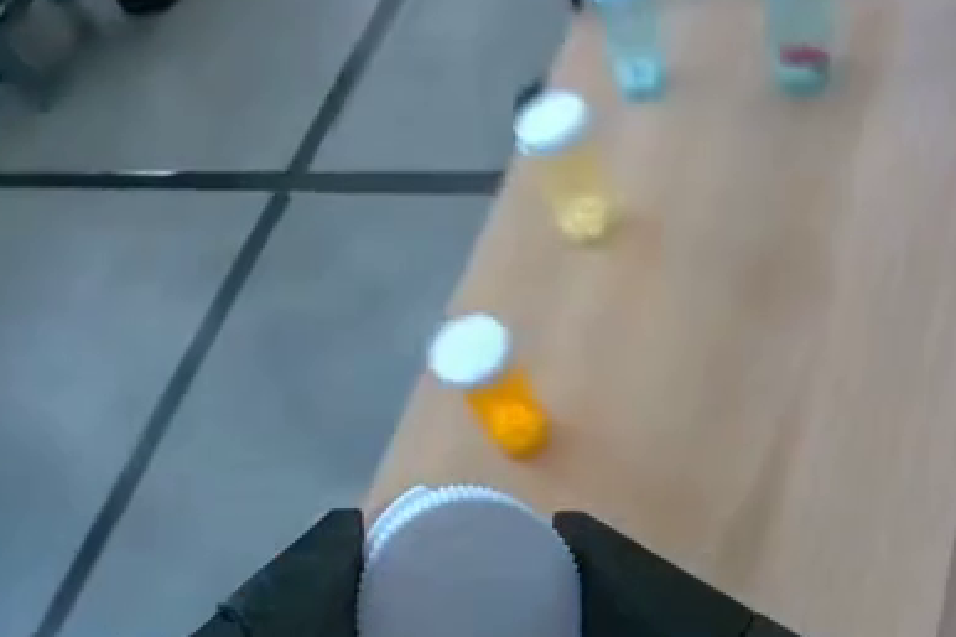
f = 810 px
Q: Would you mind estimating how wide the white cap @ (556, 117) is? Roughly is fine.
A: Approximately 3cm
Q: What's the camera depth reading for the yellow bottle @ (469, 355)? Roughly is fine.
A: Approximately 26cm
